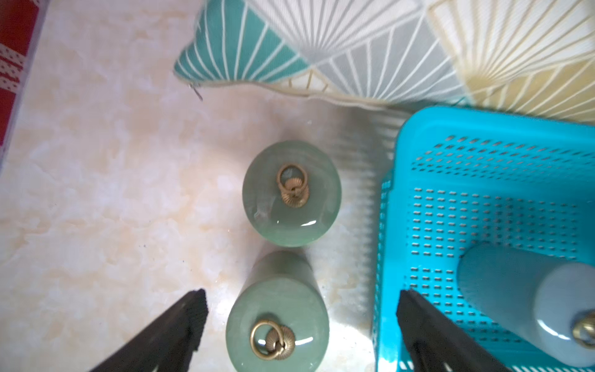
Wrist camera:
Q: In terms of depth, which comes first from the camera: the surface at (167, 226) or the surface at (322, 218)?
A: the surface at (322, 218)
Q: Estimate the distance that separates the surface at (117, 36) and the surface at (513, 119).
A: 40.4 cm
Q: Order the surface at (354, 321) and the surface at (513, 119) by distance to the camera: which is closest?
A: the surface at (513, 119)
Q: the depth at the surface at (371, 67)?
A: 15.0 cm
